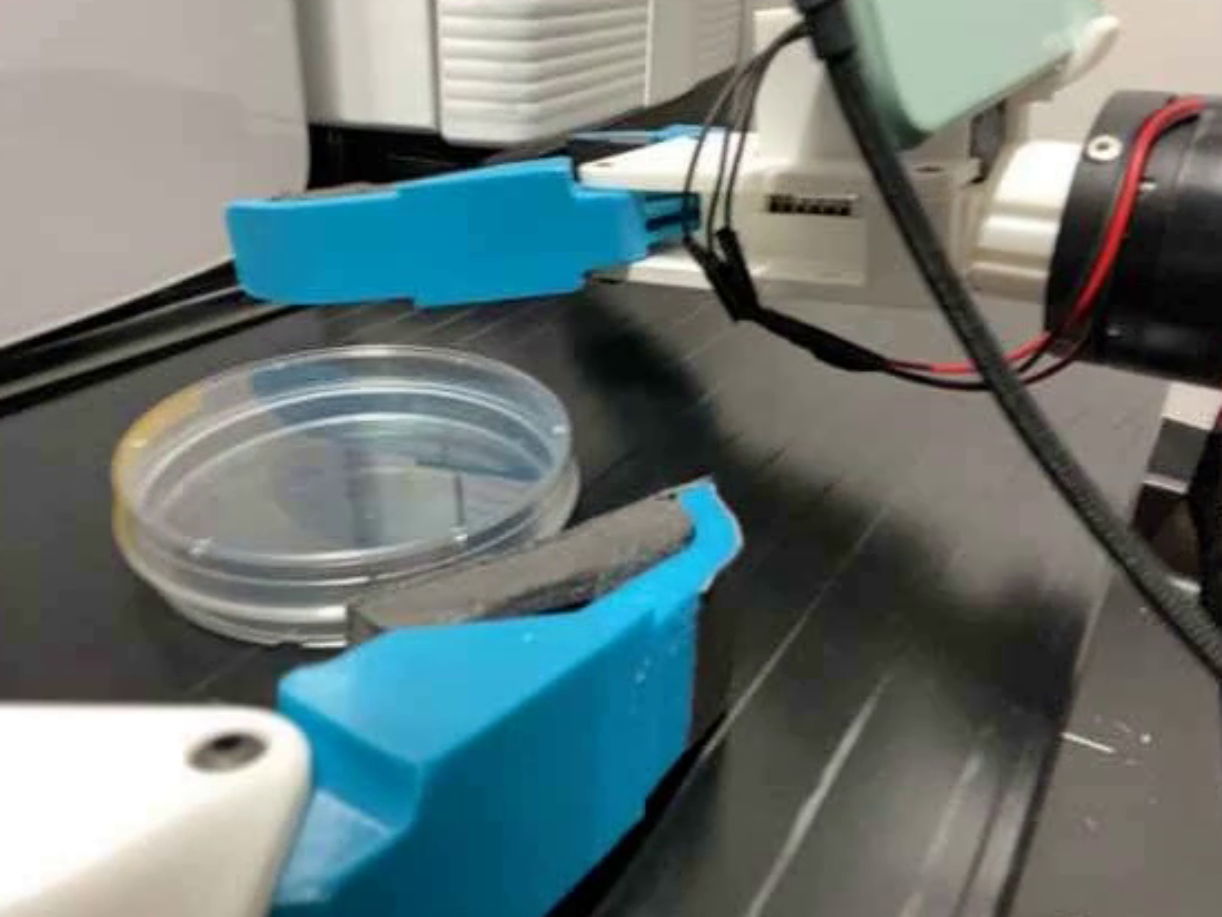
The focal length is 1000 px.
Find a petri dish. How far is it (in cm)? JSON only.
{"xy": [330, 510], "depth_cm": 22.3}
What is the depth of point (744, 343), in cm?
35.0
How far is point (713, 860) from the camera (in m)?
0.15
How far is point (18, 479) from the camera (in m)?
0.25
